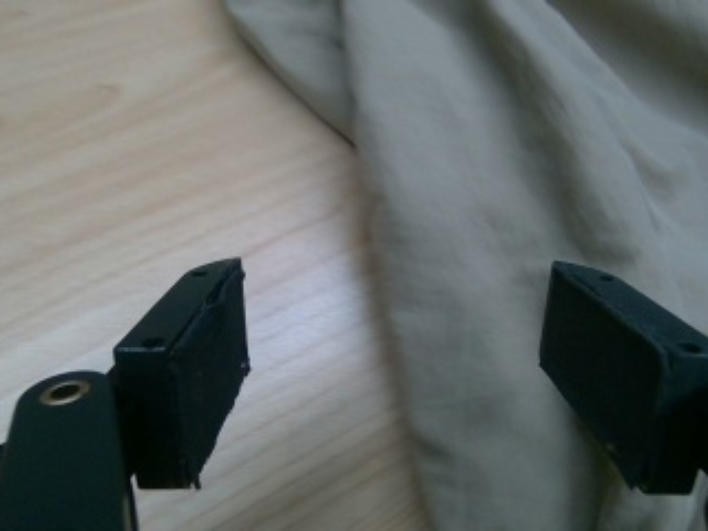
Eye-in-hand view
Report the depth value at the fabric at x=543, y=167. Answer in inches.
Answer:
It's about 6.8 in away.
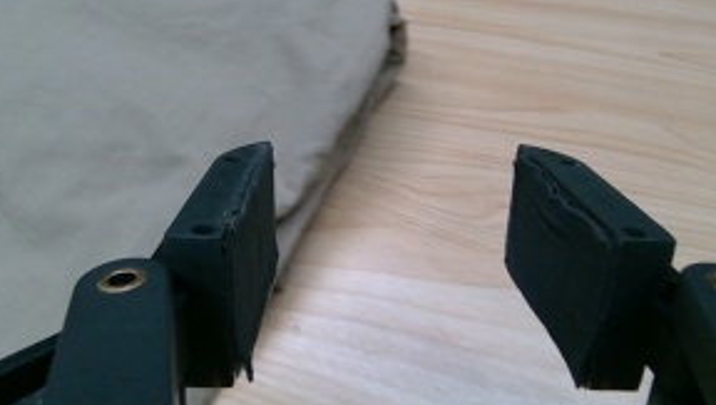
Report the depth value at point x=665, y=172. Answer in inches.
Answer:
It's about 8.9 in away.
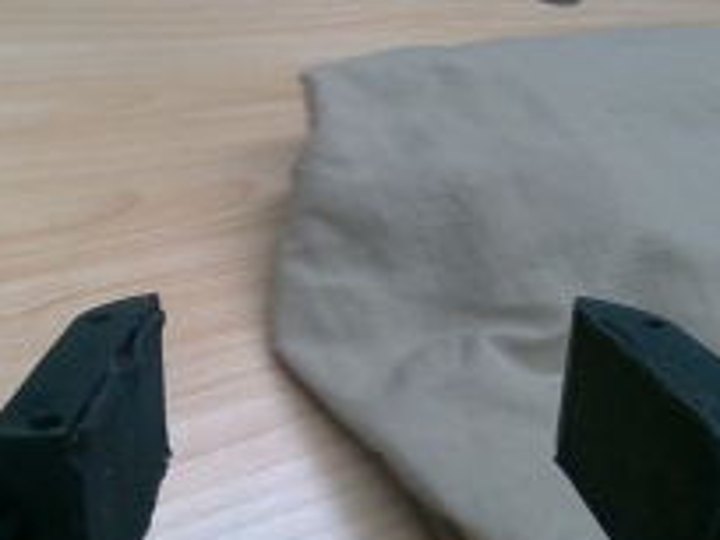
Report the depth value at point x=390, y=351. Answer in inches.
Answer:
It's about 8.4 in away.
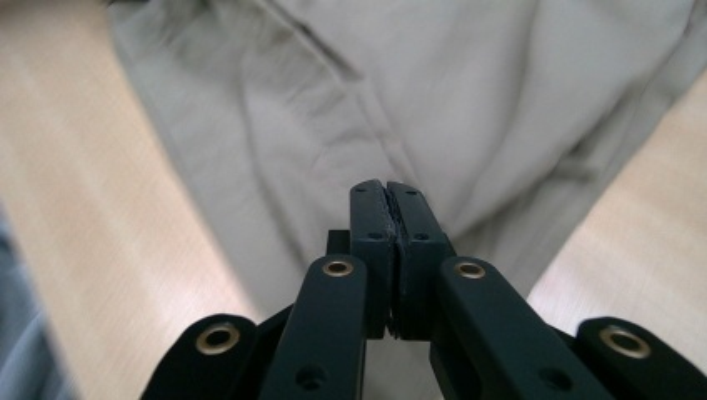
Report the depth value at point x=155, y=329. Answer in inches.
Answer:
It's about 5.0 in away.
